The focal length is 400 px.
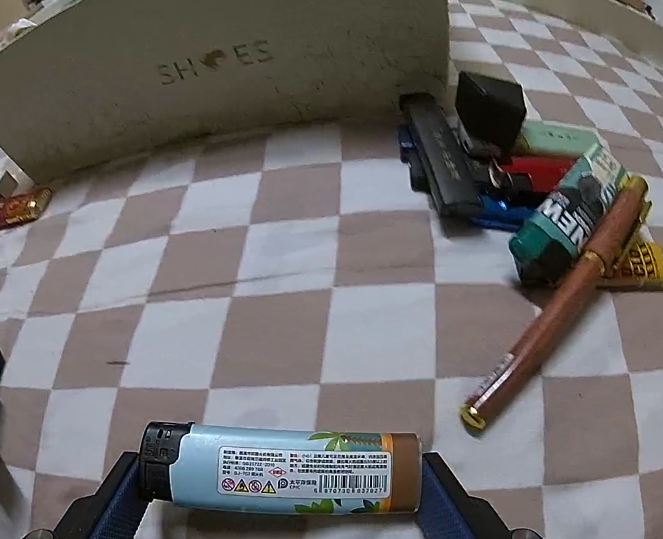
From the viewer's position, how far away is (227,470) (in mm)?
88

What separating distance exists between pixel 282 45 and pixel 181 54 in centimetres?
5.6

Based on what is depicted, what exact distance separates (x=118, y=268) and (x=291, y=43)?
0.464 feet

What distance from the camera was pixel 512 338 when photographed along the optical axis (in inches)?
5.01

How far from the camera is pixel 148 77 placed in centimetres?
19.7

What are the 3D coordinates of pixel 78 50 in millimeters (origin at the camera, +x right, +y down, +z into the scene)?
(-136, -137, 172)

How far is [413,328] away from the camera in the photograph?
13.4 cm

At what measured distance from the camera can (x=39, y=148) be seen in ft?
0.717

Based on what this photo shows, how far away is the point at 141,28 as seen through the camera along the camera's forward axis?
0.561 ft

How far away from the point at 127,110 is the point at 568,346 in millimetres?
256

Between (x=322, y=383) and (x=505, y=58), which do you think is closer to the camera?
(x=322, y=383)

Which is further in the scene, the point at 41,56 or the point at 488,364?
the point at 41,56

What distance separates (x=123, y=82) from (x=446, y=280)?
0.206 m

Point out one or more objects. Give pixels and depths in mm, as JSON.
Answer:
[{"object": "white shoe box", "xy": [213, 55], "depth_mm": 187}, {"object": "pale lighter", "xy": [288, 468], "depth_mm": 91}]

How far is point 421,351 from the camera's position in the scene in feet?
0.422

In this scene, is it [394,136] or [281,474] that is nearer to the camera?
[281,474]

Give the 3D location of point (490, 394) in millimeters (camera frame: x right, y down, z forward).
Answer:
(50, 36, 113)

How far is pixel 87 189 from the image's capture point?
0.213 m
